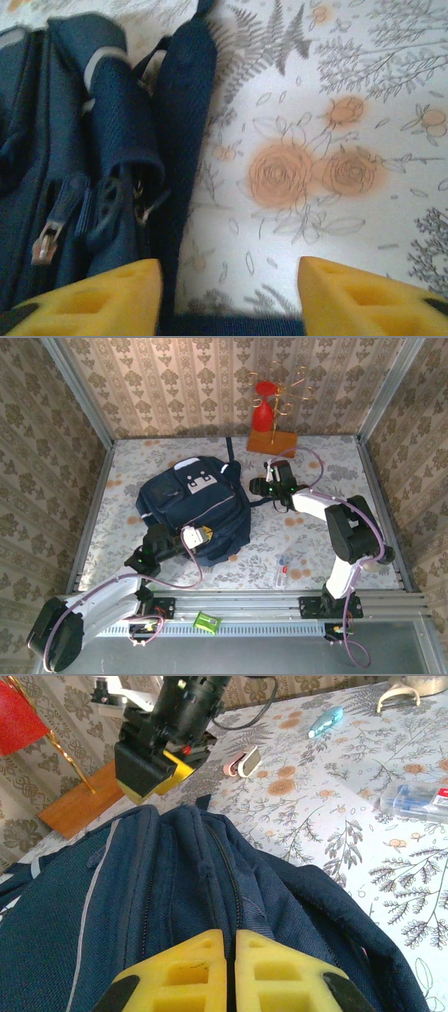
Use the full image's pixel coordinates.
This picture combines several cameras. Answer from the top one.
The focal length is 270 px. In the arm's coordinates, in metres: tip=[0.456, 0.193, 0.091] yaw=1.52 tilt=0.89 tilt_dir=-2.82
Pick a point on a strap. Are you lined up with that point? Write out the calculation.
Strap: pixel (183, 105)
Spot straight below the gripper: (281, 272)
Offset right in the image: about -0.053 m
Offset up in the image: about 0.110 m
Image right, in the arm's axes = (cos(yaw), sin(yaw)) = (cos(1.52), sin(1.52)) = (0.051, 0.999)
Image up, in the arm's axes = (-sin(yaw), cos(yaw)) = (-0.999, 0.051)
Move = offset right * image right + offset up * image up = -0.053 * (0.051, 0.999) + 0.110 * (-0.999, 0.051) = (-0.113, -0.047) m
Goal = tip + move = (0.456, 0.193) + (-0.113, -0.047) = (0.343, 0.146) m
Distance to move = sqrt((-0.113)^2 + (-0.047)^2) = 0.122 m
Lined up (within 0.02 m)? 0.122 >= 0.02, so no
